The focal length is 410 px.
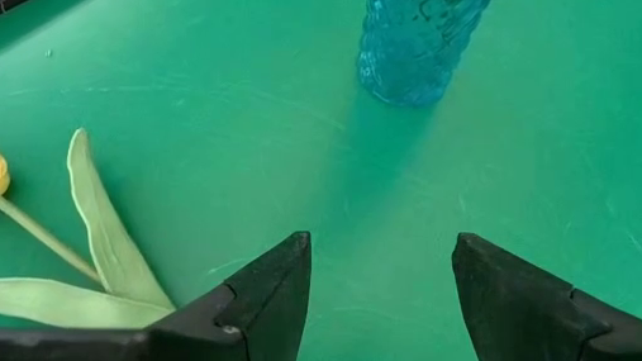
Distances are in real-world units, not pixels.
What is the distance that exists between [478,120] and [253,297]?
0.189m

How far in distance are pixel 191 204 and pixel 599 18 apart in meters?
0.284

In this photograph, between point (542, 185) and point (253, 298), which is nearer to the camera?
point (253, 298)

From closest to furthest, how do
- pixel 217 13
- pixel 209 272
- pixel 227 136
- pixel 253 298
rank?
1. pixel 253 298
2. pixel 209 272
3. pixel 227 136
4. pixel 217 13

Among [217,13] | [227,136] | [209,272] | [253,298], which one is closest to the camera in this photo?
[253,298]

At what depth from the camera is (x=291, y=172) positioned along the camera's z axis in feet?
0.657

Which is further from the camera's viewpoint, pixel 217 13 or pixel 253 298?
pixel 217 13

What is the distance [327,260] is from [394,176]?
0.054 m

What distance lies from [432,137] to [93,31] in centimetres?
19.5

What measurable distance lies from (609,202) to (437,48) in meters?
0.123

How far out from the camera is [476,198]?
0.201 m

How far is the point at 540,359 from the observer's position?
0.197 feet

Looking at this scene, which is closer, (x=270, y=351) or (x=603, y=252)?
(x=270, y=351)

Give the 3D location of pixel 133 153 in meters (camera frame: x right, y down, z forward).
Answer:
(-0.090, -0.013, 0.199)

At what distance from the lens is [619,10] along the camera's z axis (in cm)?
27.0

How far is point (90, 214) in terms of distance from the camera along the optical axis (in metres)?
0.165

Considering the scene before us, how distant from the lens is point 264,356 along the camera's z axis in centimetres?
6.7

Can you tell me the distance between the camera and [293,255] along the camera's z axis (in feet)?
0.288

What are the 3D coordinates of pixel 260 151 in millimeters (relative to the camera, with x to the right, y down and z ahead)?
(-30, -14, 204)

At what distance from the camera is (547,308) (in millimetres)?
64

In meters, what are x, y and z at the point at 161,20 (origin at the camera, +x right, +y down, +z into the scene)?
(-0.091, -0.091, 0.236)

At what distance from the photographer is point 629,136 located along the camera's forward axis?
0.225m

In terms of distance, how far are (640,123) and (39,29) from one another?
0.343 m
